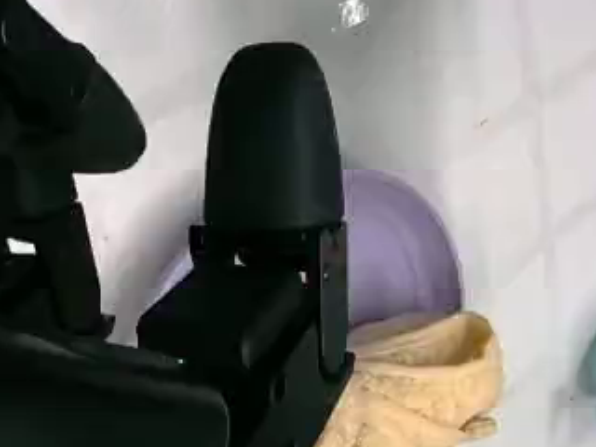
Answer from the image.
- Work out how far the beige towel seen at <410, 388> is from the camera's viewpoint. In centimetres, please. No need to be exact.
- 35 centimetres.
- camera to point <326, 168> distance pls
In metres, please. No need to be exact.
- 0.11 metres.
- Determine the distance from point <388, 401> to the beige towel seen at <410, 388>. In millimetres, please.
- 12 millimetres.
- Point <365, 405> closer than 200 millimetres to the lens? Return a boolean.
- False
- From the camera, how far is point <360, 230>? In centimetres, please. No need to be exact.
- 40 centimetres.
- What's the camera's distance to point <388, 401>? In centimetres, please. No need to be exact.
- 34 centimetres.
